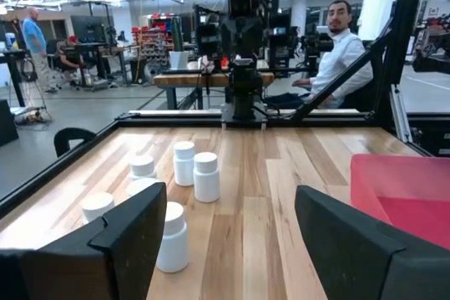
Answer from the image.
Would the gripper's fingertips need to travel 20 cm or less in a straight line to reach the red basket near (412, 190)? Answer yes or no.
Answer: no
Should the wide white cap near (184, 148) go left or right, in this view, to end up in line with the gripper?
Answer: right
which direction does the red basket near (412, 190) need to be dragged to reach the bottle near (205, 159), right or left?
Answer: left
